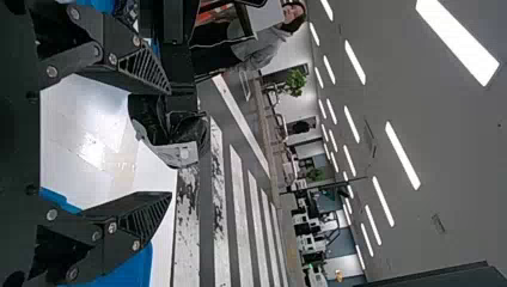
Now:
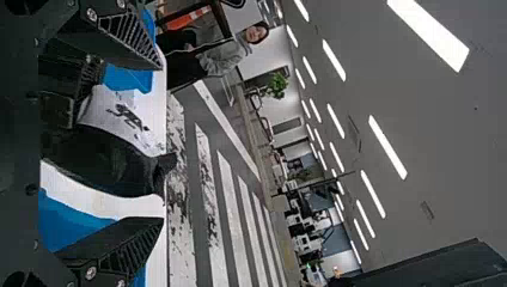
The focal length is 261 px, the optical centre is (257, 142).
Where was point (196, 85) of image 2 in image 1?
[215, 79]
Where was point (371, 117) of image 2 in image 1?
[388, 124]
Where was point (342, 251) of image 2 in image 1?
[346, 255]
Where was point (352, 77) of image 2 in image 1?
[372, 80]
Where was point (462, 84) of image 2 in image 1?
[487, 99]
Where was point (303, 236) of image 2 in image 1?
[308, 235]
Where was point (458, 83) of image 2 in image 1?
[483, 98]
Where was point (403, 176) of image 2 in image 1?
[416, 186]
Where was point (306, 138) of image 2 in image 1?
[320, 138]
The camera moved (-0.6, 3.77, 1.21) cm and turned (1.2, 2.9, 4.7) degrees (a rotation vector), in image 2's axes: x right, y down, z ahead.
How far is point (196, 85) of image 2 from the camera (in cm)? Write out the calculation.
Match in image 1: (215, 79)
Lens distortion: small
Without the rotation = (215, 79) rotated by (-1.2, -2.9, -4.7) degrees = (197, 88)
Parallax in y = 88 − 85 = 3 px, too small to triangulate
Depth by eye ≈ 420.2 cm
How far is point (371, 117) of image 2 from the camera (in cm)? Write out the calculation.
Match in image 1: (388, 124)
Lens distortion: small
Without the rotation = (388, 124) rotated by (-1.2, -2.9, -4.7) degrees = (370, 120)
Parallax in y = 120 − 117 = 3 px, too small to triangulate
Depth by eye ≈ 485.9 cm
